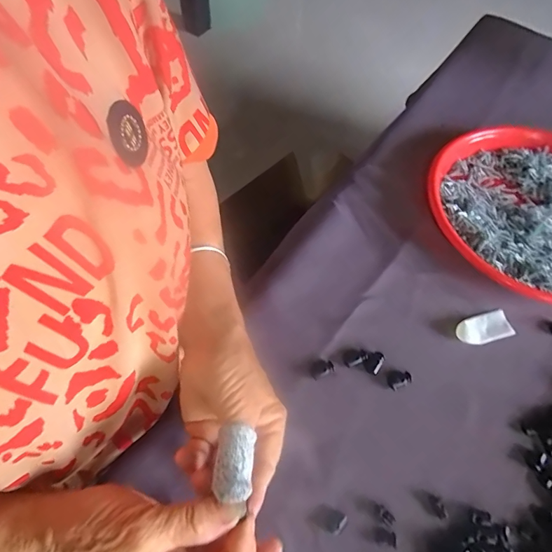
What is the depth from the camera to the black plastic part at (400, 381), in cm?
35.7
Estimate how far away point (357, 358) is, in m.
0.36
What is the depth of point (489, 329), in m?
0.38
